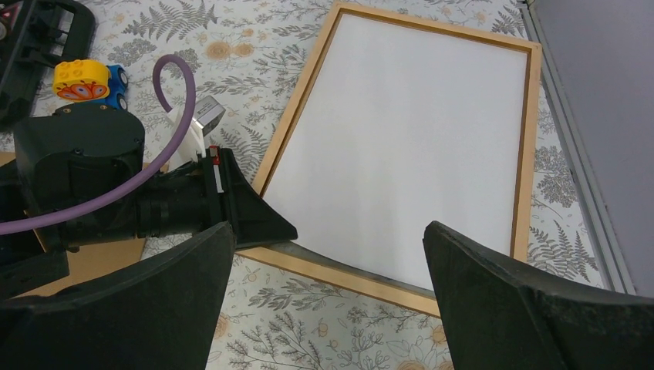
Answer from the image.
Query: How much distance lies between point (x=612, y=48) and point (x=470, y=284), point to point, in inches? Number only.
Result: 21.3
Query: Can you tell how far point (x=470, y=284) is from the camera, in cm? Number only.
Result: 10.0
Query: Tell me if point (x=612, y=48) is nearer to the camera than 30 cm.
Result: no
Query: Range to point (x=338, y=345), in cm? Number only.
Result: 36.0
